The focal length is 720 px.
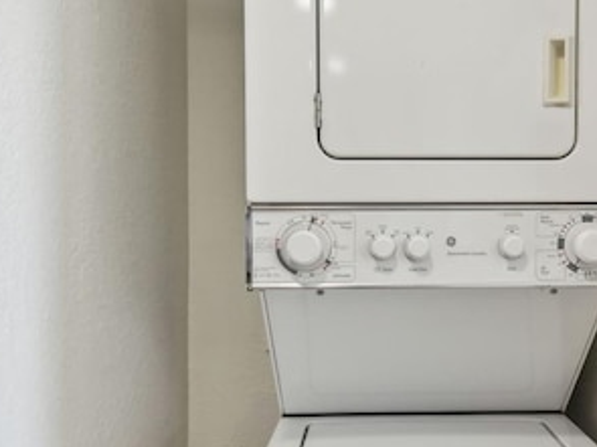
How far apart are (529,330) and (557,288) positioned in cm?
16

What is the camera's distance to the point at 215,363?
224 cm

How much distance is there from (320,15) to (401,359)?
0.77 m

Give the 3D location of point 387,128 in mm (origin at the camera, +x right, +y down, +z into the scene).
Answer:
(173, -180, 1370)

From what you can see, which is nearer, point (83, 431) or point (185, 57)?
point (83, 431)

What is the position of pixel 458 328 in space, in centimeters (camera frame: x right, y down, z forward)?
(36, 24, 157)

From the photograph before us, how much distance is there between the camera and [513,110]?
4.42 feet

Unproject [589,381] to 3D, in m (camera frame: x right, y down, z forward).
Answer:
(0.75, 0.41, 1.76)

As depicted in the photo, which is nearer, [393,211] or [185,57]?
[393,211]

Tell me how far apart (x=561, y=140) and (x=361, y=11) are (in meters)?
0.45

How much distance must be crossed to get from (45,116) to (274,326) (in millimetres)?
612

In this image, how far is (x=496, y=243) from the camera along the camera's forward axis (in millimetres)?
1359

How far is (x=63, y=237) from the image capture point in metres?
1.43

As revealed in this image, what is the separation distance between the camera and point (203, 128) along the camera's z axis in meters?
2.26

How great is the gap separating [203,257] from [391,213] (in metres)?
1.00

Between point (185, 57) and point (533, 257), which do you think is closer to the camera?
point (533, 257)

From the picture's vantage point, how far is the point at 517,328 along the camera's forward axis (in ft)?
5.09

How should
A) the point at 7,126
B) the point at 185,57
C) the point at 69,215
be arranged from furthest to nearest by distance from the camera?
1. the point at 185,57
2. the point at 69,215
3. the point at 7,126

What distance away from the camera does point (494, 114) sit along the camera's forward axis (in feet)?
4.42

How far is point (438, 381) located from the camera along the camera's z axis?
5.38 feet

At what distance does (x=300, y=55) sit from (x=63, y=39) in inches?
17.6

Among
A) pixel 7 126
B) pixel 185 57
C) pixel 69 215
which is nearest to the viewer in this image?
pixel 7 126

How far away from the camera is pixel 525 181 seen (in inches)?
53.0
